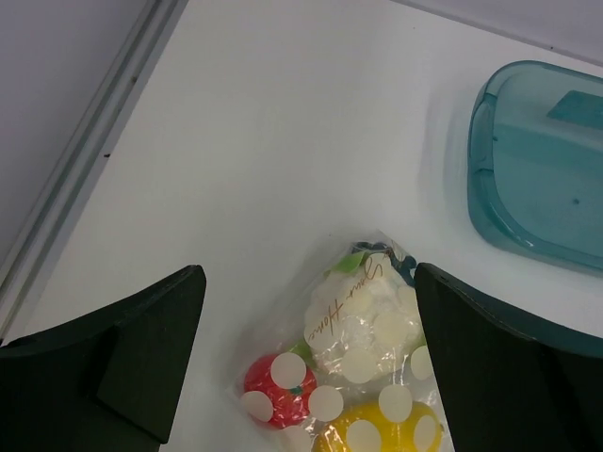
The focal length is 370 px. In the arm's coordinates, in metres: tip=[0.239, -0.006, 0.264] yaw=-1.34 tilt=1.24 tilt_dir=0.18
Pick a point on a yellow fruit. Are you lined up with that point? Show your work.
Yellow fruit: at (397, 437)
Where the gripper would land if it went straight down: (275, 331)
Gap right in the image ≈ 0.098 m
Gap up in the image ≈ -0.088 m
Image right, in the arm's axes = (cos(yaw), sin(yaw)) = (cos(-1.34), sin(-1.34)) = (0.229, -0.973)
Image up, in the arm's axes = (-sin(yaw), cos(yaw)) = (0.973, 0.229)
Move = gap right × image right + gap up × image up = 0.098 × (0.229, -0.973) + (-0.088) × (0.973, 0.229) = (-0.063, -0.116) m
Target = tip + move = (0.239, -0.006) + (-0.063, -0.116) = (0.176, -0.122) m
Length of the move = √((-0.063)² + (-0.116)²) = 0.132 m
Lined up (within 0.02 m)? 0.132 ≥ 0.02, so no
